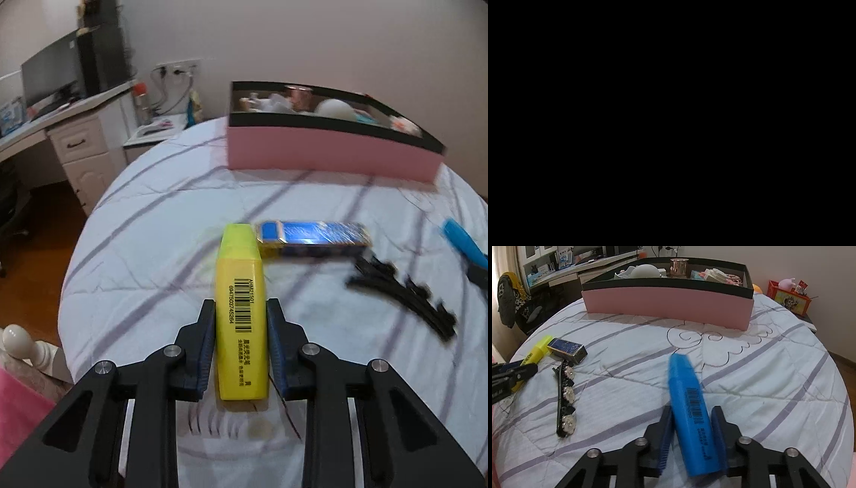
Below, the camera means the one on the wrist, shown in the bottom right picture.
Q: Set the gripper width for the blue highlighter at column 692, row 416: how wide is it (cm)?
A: 2.2
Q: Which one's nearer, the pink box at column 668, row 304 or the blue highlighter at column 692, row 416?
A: blue highlighter
